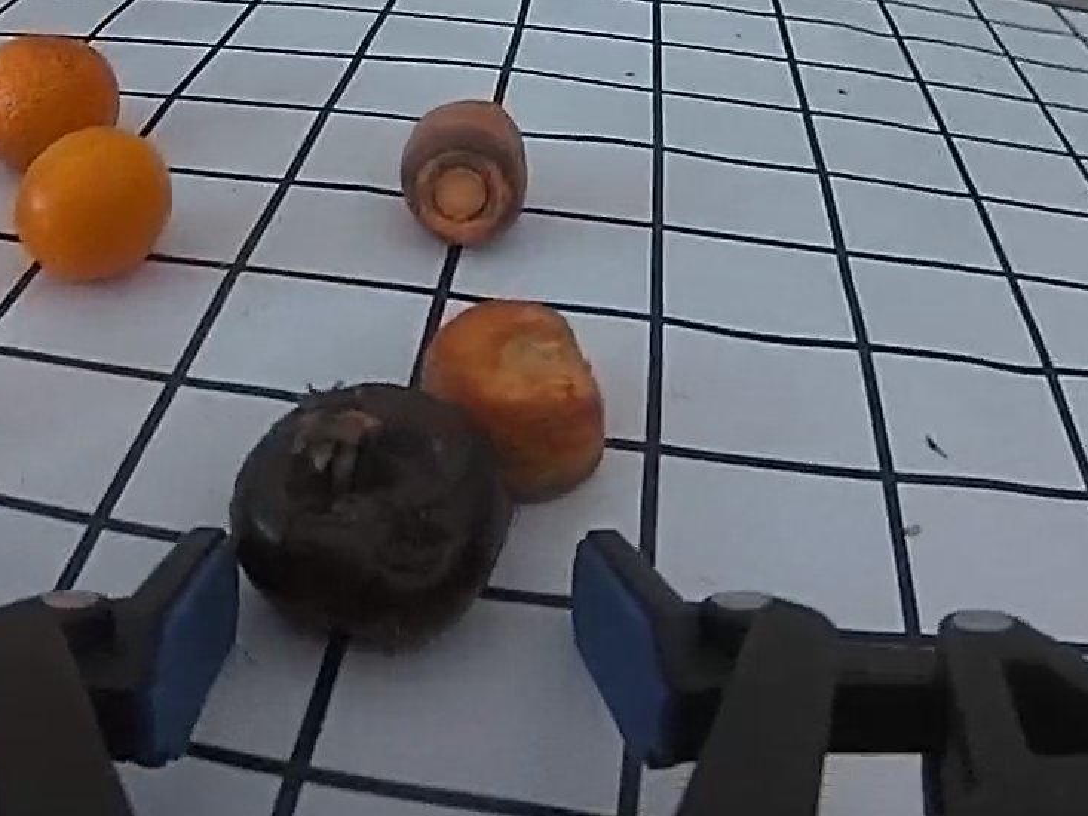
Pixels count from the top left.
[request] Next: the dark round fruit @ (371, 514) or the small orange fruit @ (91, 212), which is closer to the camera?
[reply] dark round fruit
